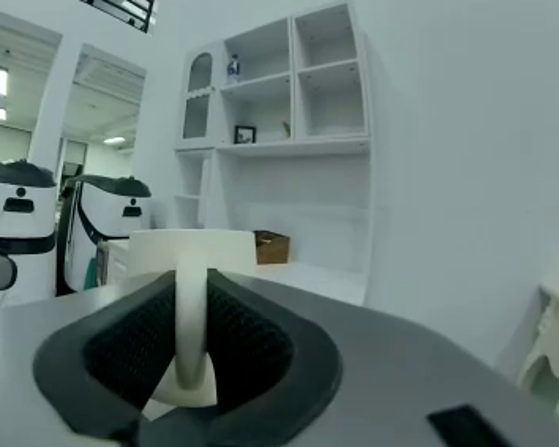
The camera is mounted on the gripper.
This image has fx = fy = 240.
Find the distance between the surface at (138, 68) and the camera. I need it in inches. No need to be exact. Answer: Estimated at 73in.
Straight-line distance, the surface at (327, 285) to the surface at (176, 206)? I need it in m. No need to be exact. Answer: Straight line: 0.87m.
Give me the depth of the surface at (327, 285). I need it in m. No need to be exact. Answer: Depth: 0.89m.
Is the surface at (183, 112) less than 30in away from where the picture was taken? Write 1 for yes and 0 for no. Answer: 0
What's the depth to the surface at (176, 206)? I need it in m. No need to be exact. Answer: Somewhere near 1.26m.
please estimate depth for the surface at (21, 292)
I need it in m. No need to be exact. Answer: Around 0.85m.
